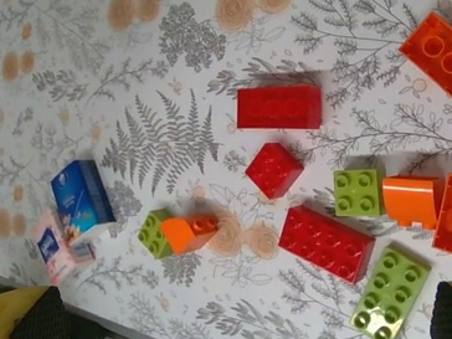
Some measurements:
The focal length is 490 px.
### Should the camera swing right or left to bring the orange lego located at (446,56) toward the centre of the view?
Right

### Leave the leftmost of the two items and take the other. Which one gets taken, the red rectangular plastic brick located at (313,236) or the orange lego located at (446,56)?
The orange lego

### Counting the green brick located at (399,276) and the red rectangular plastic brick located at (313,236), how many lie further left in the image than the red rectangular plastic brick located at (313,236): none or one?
None

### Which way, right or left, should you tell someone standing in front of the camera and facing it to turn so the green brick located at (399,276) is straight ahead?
Left

